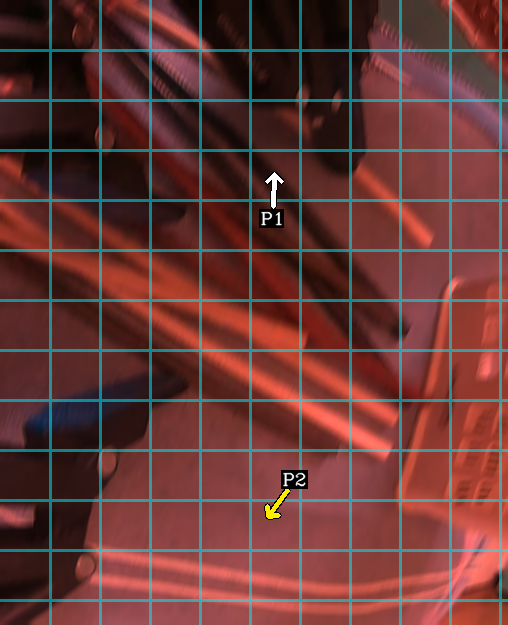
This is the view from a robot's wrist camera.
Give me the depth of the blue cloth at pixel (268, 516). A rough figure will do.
14 centimeters
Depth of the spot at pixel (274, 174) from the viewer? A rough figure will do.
15 centimeters
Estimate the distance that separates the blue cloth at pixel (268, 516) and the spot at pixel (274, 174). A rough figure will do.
15 centimeters
